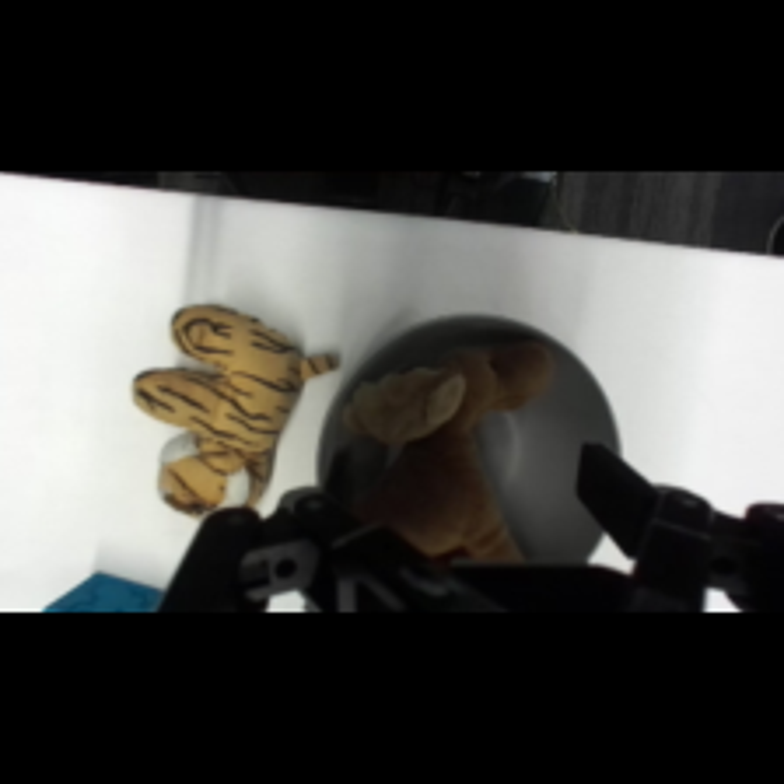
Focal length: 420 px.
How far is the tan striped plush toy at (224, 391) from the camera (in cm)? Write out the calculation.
Real size ≈ 12.2 cm
Opposite edges: (165, 494), (265, 322)
Size in the image = sqrt((265 - 165)^2 + (494 - 322)^2) = 199 px
Distance = focal length * real size / size in the image = 420 * 12.2 / 199 = 25.7 cm
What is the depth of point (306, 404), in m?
0.30
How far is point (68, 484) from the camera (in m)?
0.29
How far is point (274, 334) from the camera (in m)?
0.26
